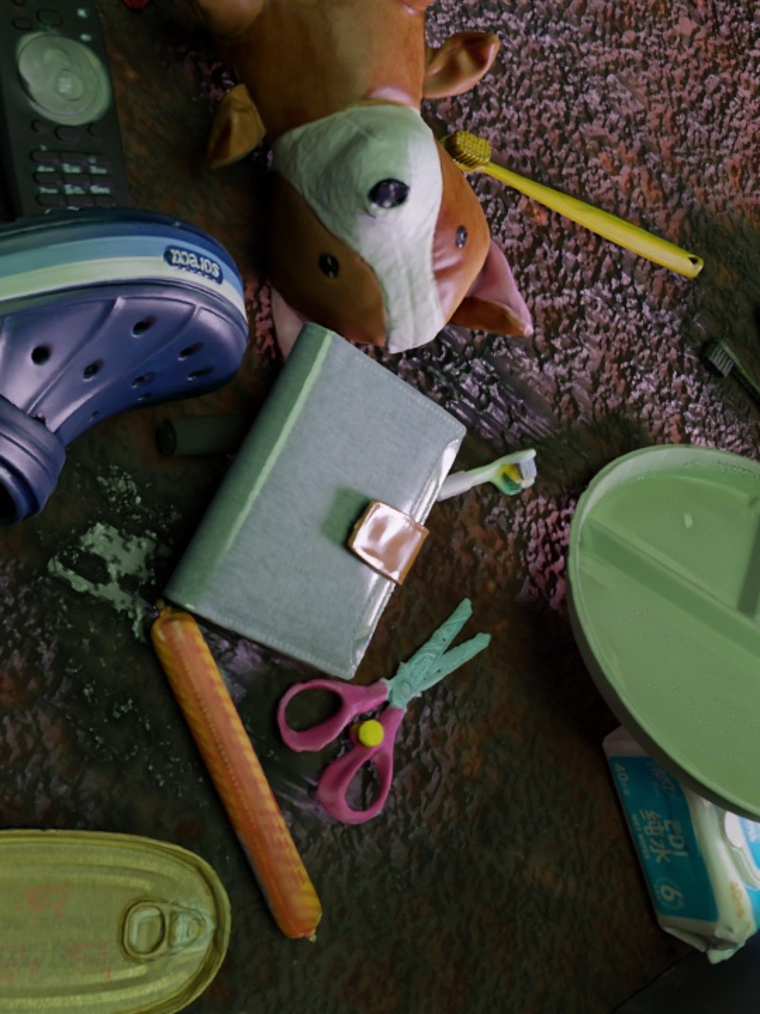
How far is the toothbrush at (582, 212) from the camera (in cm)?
71.3
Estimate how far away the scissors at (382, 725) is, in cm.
60.7
